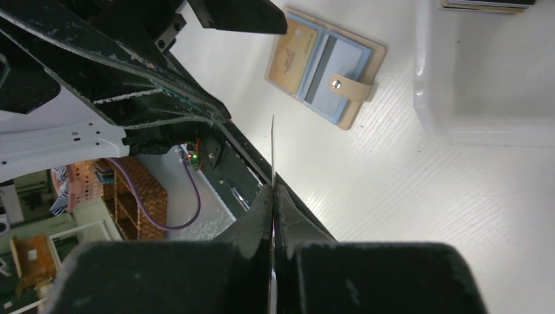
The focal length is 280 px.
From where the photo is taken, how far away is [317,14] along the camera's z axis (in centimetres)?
34.8

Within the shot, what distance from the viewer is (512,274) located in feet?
0.861

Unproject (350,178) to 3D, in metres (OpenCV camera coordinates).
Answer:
(0.095, 0.027, 0.362)

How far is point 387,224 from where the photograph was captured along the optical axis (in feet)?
1.115

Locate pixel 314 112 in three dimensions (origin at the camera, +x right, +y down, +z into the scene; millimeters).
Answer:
(52, -62, 380)

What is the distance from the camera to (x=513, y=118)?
0.784 ft

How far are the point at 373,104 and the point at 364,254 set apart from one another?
0.315 metres

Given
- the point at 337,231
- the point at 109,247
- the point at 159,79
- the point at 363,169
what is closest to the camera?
the point at 109,247

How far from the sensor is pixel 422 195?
30.5 cm

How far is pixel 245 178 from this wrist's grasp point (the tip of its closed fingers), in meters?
0.361

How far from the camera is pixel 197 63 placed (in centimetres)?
54.4

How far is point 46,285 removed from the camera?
3.723m

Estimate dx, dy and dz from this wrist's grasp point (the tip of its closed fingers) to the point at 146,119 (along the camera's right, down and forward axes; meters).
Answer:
(-0.077, -0.040, 0.022)

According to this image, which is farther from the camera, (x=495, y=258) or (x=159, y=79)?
(x=495, y=258)

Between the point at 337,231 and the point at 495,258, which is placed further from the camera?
the point at 337,231

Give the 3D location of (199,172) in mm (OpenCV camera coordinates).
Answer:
(-163, 31, 607)

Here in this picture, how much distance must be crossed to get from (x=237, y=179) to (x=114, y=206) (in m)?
0.586

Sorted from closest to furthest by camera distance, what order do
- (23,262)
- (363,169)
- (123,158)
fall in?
(363,169)
(123,158)
(23,262)

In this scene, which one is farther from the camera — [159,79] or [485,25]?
[485,25]

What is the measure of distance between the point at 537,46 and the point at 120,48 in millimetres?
295

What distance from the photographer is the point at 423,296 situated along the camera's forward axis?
0.030 metres

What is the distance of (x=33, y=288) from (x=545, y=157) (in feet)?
16.706

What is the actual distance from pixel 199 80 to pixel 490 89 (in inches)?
18.30

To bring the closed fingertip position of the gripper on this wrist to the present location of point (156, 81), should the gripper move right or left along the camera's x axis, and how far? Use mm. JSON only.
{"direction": "left", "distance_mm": 57}

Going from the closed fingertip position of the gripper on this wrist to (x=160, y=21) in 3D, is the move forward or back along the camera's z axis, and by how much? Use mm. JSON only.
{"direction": "forward", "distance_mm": 54}

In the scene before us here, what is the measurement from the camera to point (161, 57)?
7.60 inches

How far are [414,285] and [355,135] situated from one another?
0.329m
